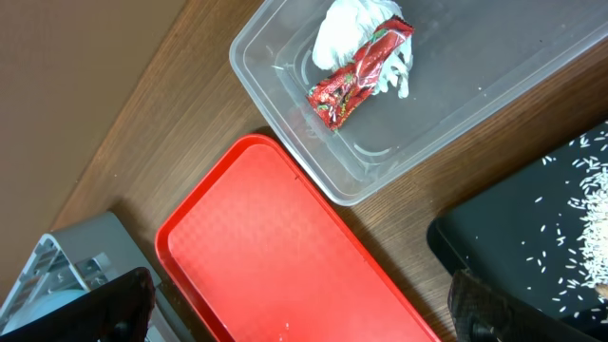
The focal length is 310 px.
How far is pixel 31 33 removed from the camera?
0.32 metres

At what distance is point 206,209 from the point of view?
0.46 metres

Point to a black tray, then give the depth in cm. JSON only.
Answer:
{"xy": [532, 218], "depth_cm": 29.8}

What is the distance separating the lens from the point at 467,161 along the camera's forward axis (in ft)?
1.03

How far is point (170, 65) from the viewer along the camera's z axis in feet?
1.46

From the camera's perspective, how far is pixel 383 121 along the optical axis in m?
0.34

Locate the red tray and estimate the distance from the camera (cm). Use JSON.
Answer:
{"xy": [275, 256], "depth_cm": 42.5}

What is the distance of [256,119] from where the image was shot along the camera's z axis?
404 mm

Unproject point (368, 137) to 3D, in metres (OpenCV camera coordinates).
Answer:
(0.075, -0.037, 0.347)

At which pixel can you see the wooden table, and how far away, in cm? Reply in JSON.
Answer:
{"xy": [142, 123], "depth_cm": 48.7}

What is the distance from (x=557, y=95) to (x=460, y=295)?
28.4 centimetres

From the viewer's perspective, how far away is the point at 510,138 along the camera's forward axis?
0.30 m

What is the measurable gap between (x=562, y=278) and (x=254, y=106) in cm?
38.2

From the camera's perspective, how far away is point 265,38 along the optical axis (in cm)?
29.6

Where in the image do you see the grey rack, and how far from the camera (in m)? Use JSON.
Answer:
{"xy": [57, 261], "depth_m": 0.563}

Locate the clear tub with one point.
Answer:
(475, 66)

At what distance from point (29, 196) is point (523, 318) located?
2.322 ft

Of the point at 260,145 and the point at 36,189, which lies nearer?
the point at 260,145

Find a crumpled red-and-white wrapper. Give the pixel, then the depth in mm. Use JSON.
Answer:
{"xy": [356, 66], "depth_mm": 293}

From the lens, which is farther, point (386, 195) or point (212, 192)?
point (212, 192)

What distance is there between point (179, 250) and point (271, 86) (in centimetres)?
33.2

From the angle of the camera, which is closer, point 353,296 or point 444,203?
point 444,203

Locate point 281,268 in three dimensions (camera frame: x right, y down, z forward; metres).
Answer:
(-0.027, 0.136, 0.425)
